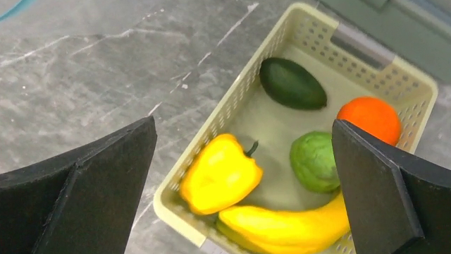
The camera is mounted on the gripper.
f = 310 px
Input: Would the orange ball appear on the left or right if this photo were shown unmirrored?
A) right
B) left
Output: A)
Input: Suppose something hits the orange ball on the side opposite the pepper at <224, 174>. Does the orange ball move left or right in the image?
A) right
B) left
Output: B)
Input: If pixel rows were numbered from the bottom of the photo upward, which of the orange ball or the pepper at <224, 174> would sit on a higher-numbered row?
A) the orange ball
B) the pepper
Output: A)
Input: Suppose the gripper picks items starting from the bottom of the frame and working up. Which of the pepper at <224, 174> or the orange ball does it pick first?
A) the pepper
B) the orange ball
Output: A)
